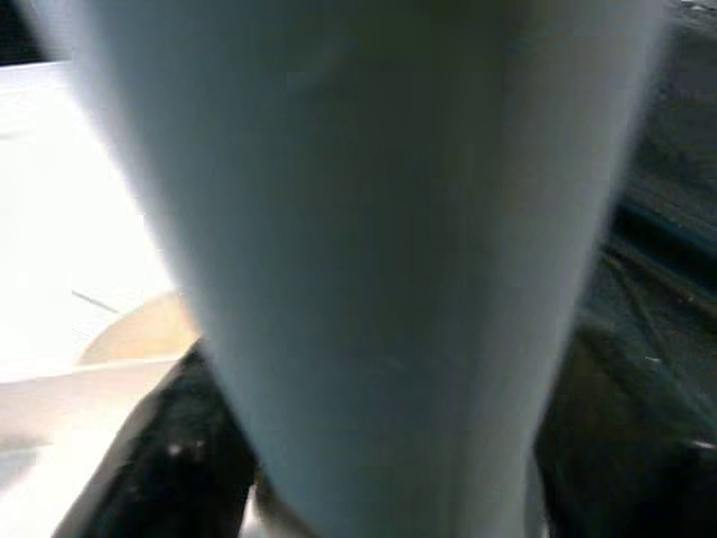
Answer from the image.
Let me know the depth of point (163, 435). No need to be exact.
0.06 metres.

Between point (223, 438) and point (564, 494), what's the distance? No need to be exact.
0.05 metres.

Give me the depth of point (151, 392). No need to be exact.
0.07 metres.

